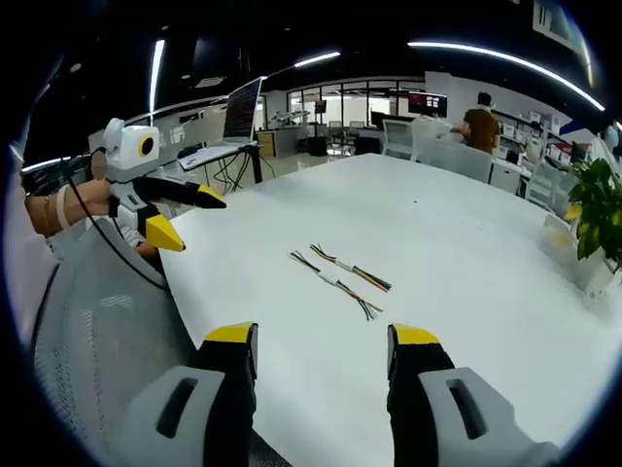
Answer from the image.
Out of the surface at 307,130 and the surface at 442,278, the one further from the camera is the surface at 307,130.
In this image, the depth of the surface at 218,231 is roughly 0.438m.
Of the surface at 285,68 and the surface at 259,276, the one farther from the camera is the surface at 285,68.
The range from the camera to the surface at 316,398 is 0.158m.
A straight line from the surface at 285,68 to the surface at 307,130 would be 1.961m long.
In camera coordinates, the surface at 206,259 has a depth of 0.351m.
